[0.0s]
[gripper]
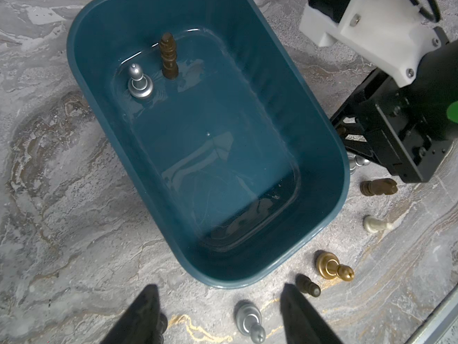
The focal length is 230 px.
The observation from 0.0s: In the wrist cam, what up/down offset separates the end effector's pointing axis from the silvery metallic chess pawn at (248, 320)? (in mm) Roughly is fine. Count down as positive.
127

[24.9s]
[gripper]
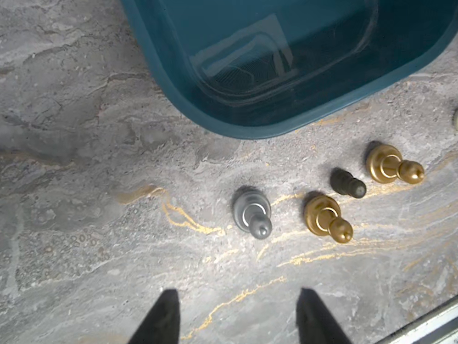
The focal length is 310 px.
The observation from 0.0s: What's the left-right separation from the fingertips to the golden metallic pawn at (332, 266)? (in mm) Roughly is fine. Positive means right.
110

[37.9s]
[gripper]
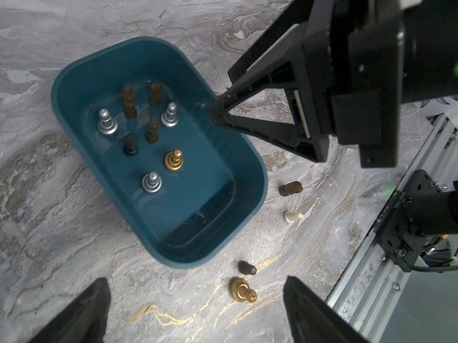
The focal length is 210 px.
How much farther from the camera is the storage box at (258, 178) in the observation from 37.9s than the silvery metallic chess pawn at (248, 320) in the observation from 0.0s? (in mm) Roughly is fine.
36

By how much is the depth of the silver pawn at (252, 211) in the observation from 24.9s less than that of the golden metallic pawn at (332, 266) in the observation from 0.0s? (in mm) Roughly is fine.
45

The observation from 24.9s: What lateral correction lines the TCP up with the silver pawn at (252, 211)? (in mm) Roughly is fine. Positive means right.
7

